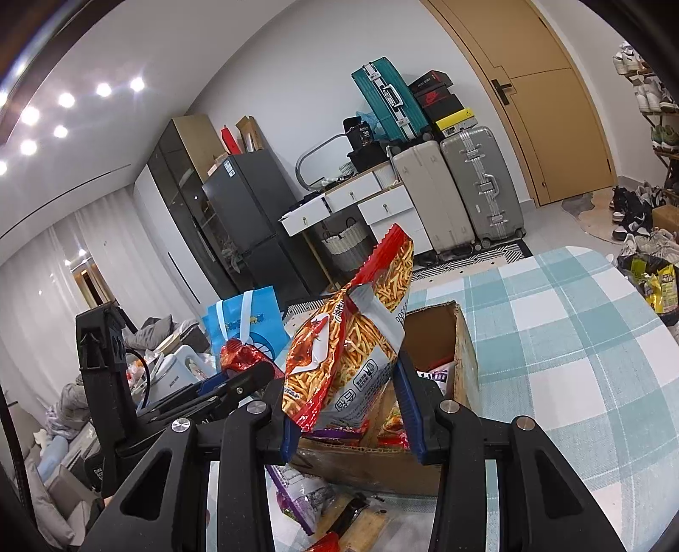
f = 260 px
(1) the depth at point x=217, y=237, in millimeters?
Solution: 2940 mm
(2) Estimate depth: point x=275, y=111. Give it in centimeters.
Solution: 236.0 cm
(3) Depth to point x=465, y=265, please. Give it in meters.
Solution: 1.882 m
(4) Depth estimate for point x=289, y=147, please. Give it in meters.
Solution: 2.585 m
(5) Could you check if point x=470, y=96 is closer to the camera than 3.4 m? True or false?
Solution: true
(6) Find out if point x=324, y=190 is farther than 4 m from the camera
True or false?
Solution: false
